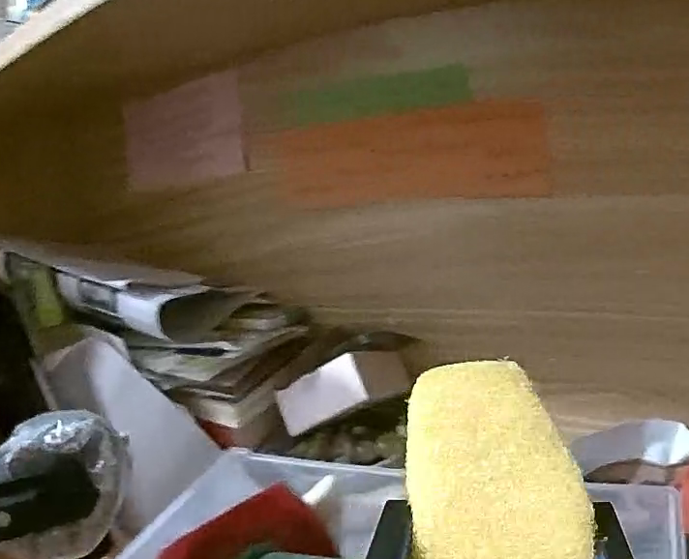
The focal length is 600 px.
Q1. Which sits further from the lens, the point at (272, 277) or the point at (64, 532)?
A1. point at (272, 277)

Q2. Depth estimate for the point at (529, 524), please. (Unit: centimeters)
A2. 10.1

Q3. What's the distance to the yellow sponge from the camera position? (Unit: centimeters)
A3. 10.5

